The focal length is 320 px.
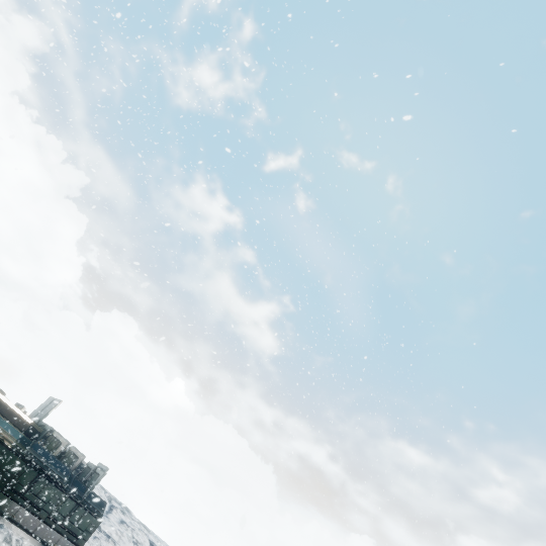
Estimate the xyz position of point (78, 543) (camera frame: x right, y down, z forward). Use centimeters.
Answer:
(-1355, 1900, 2207)

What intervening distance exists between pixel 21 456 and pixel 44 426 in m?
3.99

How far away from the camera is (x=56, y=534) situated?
2129 centimetres

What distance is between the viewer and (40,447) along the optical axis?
21742 millimetres

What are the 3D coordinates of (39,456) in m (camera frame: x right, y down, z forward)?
(-15.49, 12.35, 21.32)

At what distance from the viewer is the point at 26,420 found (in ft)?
77.7

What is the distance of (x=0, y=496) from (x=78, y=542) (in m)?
6.40

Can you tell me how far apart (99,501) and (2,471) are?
7.55m

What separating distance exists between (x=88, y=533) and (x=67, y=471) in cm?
478

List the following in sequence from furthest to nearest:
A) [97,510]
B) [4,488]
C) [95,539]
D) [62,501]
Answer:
1. [95,539]
2. [97,510]
3. [62,501]
4. [4,488]

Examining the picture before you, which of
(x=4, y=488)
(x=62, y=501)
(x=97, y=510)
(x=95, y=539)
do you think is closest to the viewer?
(x=4, y=488)

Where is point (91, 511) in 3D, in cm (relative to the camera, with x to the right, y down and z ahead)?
(-1323, 1754, 2319)

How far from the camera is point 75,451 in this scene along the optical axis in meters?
24.5

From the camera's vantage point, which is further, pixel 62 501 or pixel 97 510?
pixel 97 510

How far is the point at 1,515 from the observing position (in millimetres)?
19608

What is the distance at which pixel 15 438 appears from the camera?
69.9ft

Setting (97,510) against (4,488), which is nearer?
(4,488)

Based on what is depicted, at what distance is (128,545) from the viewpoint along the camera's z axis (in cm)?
3621

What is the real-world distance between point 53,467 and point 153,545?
113 ft

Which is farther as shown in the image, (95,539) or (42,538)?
(95,539)

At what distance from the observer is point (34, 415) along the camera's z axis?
27889 mm

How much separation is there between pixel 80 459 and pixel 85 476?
5.59ft

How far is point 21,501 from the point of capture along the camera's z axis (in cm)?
2038
